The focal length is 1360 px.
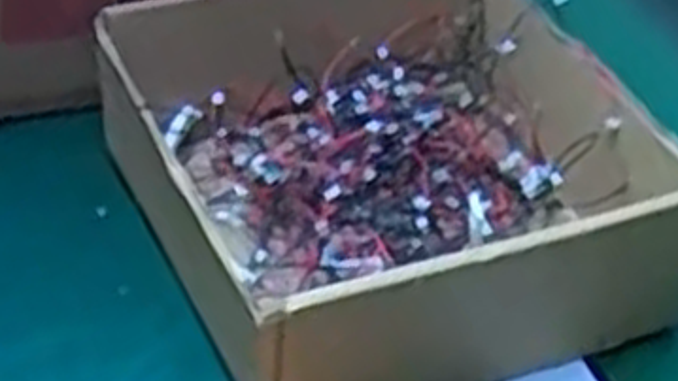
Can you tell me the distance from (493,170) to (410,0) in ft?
0.315

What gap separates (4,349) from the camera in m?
0.526

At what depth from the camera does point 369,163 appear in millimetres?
584

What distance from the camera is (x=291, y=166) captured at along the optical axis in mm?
574

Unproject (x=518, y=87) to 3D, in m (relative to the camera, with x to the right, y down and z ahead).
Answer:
(0.083, -0.048, 0.632)

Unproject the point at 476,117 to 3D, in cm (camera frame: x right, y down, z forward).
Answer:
(6.3, -3.3, 62.1)

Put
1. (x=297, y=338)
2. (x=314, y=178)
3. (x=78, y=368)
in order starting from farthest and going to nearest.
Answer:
(x=314, y=178)
(x=78, y=368)
(x=297, y=338)

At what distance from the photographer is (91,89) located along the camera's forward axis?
62.8cm

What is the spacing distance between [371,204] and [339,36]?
0.319 feet

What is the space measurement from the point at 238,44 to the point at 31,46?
0.297 ft

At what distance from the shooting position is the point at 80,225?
582 millimetres

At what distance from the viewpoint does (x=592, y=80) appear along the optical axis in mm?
585

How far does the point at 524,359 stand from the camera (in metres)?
0.515

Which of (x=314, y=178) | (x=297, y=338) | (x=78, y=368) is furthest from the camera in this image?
(x=314, y=178)

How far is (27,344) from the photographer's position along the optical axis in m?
0.528

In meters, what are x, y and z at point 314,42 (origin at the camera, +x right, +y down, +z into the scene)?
(-0.011, -0.068, 0.624)

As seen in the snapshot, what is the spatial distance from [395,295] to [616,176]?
0.478 feet

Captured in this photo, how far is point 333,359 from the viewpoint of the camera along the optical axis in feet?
1.531

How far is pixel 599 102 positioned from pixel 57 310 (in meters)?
0.239

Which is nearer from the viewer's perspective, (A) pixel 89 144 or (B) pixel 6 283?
(B) pixel 6 283

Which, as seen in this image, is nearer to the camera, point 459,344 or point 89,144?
point 459,344

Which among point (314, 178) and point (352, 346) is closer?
point (352, 346)

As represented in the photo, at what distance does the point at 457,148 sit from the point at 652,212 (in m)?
0.128
